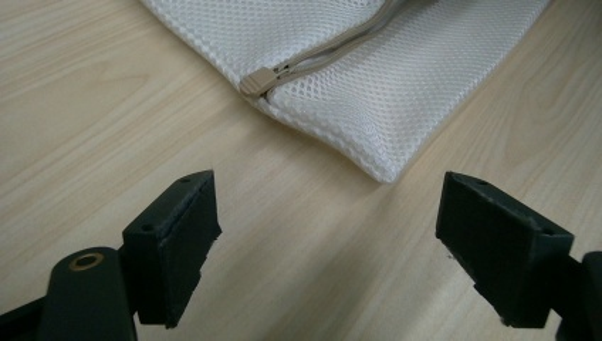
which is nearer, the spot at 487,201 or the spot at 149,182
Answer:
the spot at 487,201
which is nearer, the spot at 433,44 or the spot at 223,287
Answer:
the spot at 223,287
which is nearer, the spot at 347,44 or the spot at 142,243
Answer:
the spot at 142,243
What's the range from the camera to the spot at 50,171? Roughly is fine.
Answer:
approx. 13 cm
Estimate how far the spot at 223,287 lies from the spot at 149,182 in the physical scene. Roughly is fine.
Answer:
approx. 6 cm
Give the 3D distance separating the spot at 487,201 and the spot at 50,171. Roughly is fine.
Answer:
approx. 16 cm
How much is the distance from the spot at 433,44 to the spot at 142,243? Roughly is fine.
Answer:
approx. 20 cm
